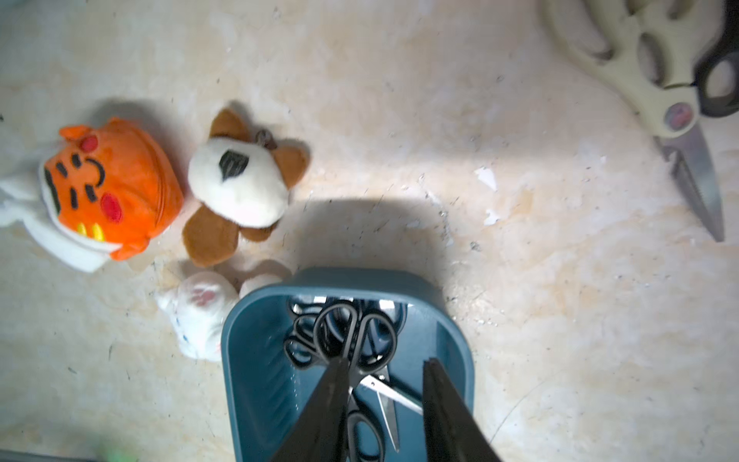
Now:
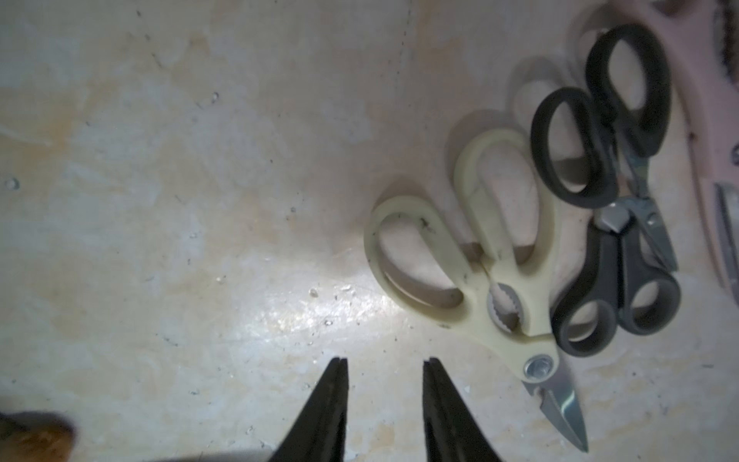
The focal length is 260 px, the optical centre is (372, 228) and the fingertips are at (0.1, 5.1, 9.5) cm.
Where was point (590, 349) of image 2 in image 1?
[727, 108]
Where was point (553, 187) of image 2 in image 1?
out of view
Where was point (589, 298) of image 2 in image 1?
[727, 51]
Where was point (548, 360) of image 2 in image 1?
[688, 110]
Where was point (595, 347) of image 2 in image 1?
[731, 107]
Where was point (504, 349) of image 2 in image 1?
[646, 93]
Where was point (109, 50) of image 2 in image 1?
out of view
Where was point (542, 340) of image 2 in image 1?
[684, 87]
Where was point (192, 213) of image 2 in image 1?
out of view
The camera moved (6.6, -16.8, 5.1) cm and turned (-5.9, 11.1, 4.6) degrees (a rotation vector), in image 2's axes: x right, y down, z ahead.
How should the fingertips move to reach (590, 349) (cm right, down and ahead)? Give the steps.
Same point in image 1: (727, 108)
Lens distortion: small
With the camera's turn undone = (727, 108) rotated by (5.9, -11.1, -4.6) degrees = (616, 80)
Shift in y = 80 - 349 = -269 px
Pixels from centre = 80 - 228 = -148 px
Depth = (focal length * move down - pixels from centre * move ahead) / shift = (260 * (-16.8) - (-148) * 5.1) / (-269) = (-4368 - (-754.8)) / (-269) = -3613.2 / (-269) = 13.4 cm
Right of the camera ≈ 11.2 cm
Down from the camera ≈ 5.9 cm
Offset = (right, down, depth) - fingertips = (11.2, 5.9, 13.4) - (0.1, 5.1, 9.5) = (11.1, 0.8, 3.9) cm
Would the fingertips close on that exact spot? no
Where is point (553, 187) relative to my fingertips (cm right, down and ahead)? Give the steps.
Same point in image 1: out of view, so can't triangulate
Depth by eye ≈ 10.7 cm
Right of the camera = (x - centre x) * depth / focal length = (553 - 372) * 10.7 / 260 = 7.4 cm
Down from the camera = (y - centre y) * depth / focal length = (187 - 228) * 10.7 / 260 = -1.7 cm
Offset = (right, down, depth) - fingertips = (7.4, -1.7, 10.7) - (0.1, 5.1, 9.5) = (7.3, -6.8, 1.2) cm
Would the fingertips close on that exact spot? no
